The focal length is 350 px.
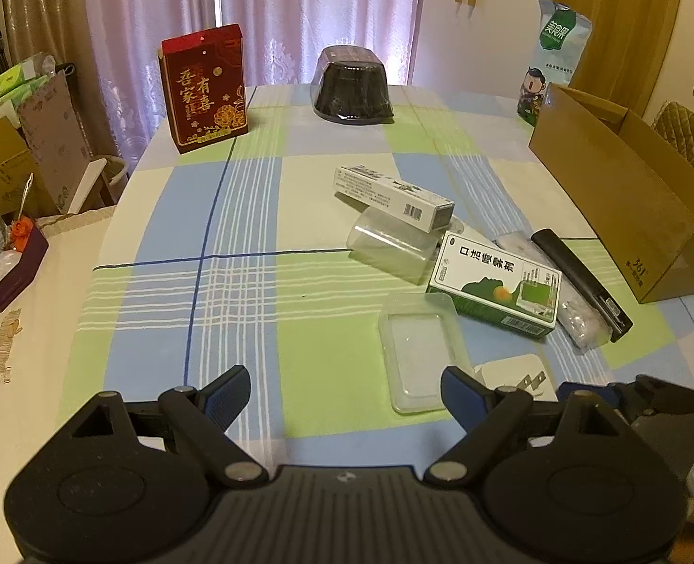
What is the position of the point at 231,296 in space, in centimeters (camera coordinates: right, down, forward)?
(-9.8, 1.2, 28.6)

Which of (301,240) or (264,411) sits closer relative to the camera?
(264,411)

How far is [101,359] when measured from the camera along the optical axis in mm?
234

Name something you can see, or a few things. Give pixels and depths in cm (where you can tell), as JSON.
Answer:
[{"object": "dark wrapped bowl", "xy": [352, 87], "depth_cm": 46.5}, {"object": "clear lid", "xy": [420, 357]}, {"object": "adapter", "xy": [510, 369], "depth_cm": 22.1}, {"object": "red gift box", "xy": [204, 89], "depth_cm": 37.5}, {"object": "open cardboard box", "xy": [636, 193], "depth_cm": 29.2}]

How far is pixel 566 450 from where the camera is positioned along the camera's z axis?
58mm

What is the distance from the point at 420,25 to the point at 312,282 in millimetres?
1387

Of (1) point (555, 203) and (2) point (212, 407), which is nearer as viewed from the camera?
(2) point (212, 407)

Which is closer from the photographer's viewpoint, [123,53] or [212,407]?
[212,407]

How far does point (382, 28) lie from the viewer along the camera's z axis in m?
1.166

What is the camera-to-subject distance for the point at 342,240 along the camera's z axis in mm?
336

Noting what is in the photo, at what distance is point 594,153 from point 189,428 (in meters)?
0.505

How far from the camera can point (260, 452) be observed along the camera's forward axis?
206 mm

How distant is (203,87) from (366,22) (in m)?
1.150

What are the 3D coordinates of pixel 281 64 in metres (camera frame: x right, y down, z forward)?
(-0.273, -0.916, 1.254)

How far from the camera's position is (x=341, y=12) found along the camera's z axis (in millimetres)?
1105

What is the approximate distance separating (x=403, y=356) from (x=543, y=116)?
461 millimetres

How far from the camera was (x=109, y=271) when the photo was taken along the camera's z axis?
29.3cm

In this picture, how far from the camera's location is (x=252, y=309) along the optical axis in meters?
0.280
